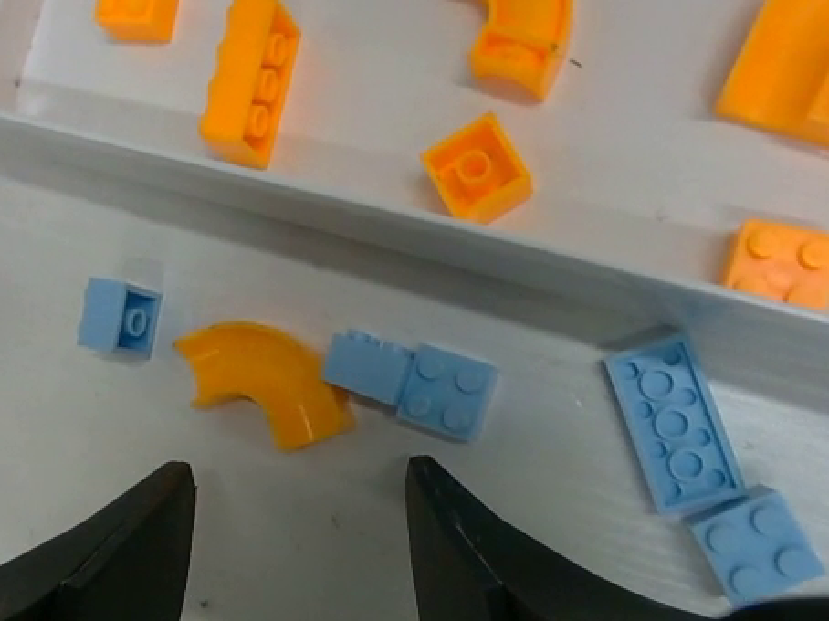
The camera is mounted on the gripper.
Query: How broad is the light blue lego at <680, 441> in cm?
Result: 1.6 centimetres
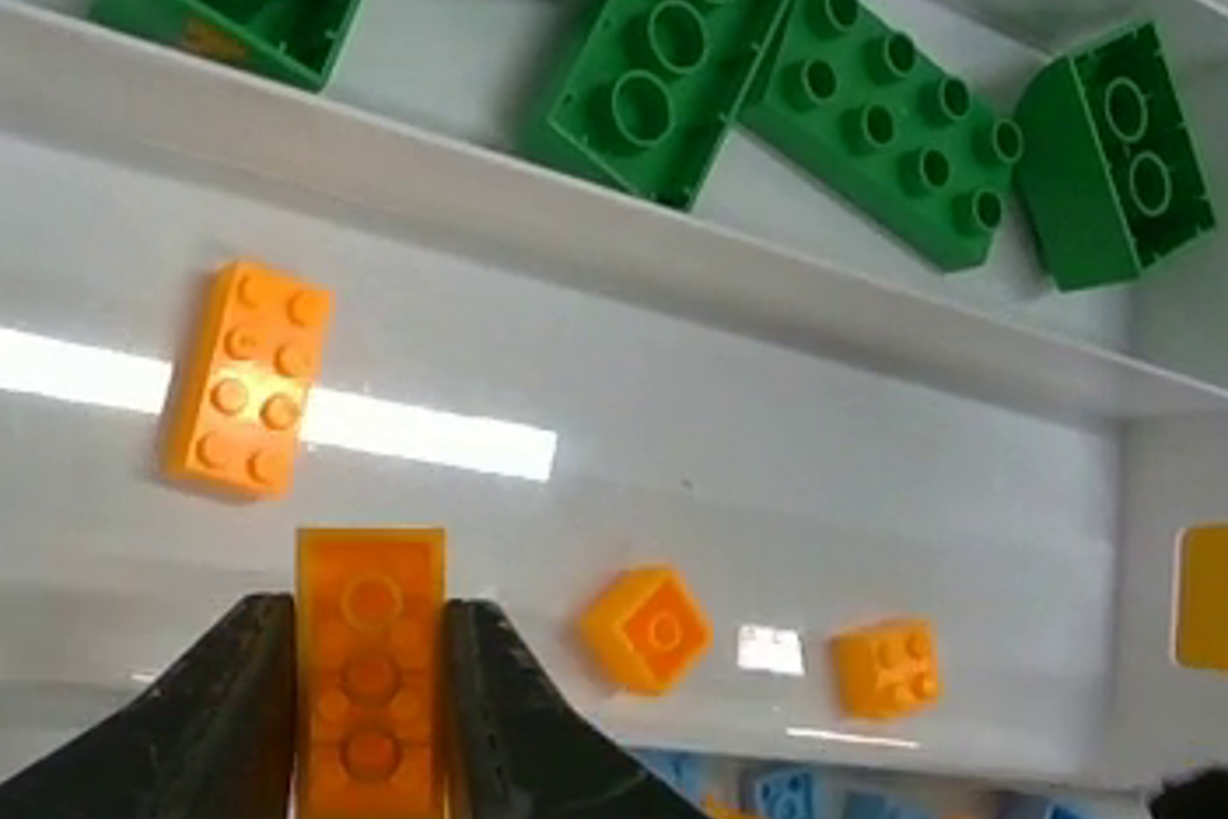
Query: How broad is the small orange block at <243, 390> in cm?
Result: 1.7 centimetres
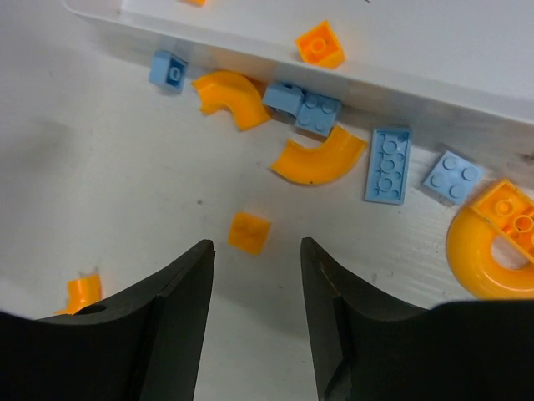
Query: How broad is the small blue lego at <392, 142> in cm?
Result: 1.5 centimetres
